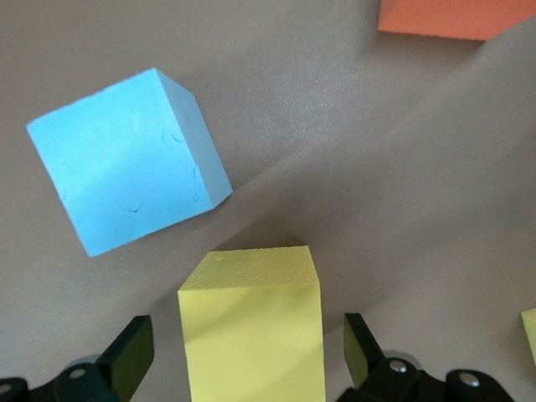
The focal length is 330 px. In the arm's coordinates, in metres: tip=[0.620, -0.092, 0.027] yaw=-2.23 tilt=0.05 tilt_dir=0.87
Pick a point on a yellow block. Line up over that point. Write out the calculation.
Yellow block: pixel (251, 318)
Going straight down, the gripper lands at: (248, 320)
Error right in the picture ≈ 0.004 m
Error up in the picture ≈ 0.014 m
Picture right, in the arm's axes = (cos(yaw), sin(yaw)) = (cos(-2.23), sin(-2.23)) = (-0.612, -0.790)
Picture up, in the arm's axes = (-sin(yaw), cos(yaw)) = (0.790, -0.612)
Move = error right × picture right + error up × picture up = 0.004 × (-0.612, -0.790) + 0.014 × (0.790, -0.612) = (0.009, -0.012) m
New position = tip + move = (0.620, -0.092) + (0.009, -0.012) = (0.629, -0.104) m
Length of the move = √(0.009² + (-0.012)²) = 0.015 m
Already lined up (within 0.02 m)? 0.015 < 0.02, so yes
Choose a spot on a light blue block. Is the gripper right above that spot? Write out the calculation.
Light blue block: pixel (126, 160)
Going straight down, the gripper lands at: (248, 320)
Error right in the picture ≈ -0.046 m
Error up in the picture ≈ 0.081 m
Picture right, in the arm's axes = (cos(yaw), sin(yaw)) = (cos(-2.23), sin(-2.23)) = (-0.612, -0.790)
Picture up, in the arm's axes = (-sin(yaw), cos(yaw)) = (0.790, -0.612)
Move = error right × picture right + error up × picture up = -0.046 × (-0.612, -0.790) + 0.081 × (0.790, -0.612) = (0.092, -0.013) m
New position = tip + move = (0.620, -0.092) + (0.092, -0.013) = (0.712, -0.105) m
Length of the move = √(0.092² + (-0.013)²) = 0.093 m
Lined up (within 0.02 m)? 0.093 ≥ 0.02, so no
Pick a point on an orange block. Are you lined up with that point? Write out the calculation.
Orange block: pixel (452, 17)
Going straight down, the gripper lands at: (248, 320)
Error right in the picture ≈ 0.093 m
Error up in the picture ≈ 0.143 m
Picture right, in the arm's axes = (cos(yaw), sin(yaw)) = (cos(-2.23), sin(-2.23)) = (-0.612, -0.790)
Picture up, in the arm's axes = (-sin(yaw), cos(yaw)) = (0.790, -0.612)
Move = error right × picture right + error up × picture up = 0.093 × (-0.612, -0.790) + 0.143 × (0.790, -0.612) = (0.056, -0.161) m
New position = tip + move = (0.620, -0.092) + (0.056, -0.161) = (0.676, -0.253) m
Length of the move = √(0.056² + (-0.161)²) = 0.170 m
Lined up (within 0.02 m)? 0.170 ≥ 0.02, so no
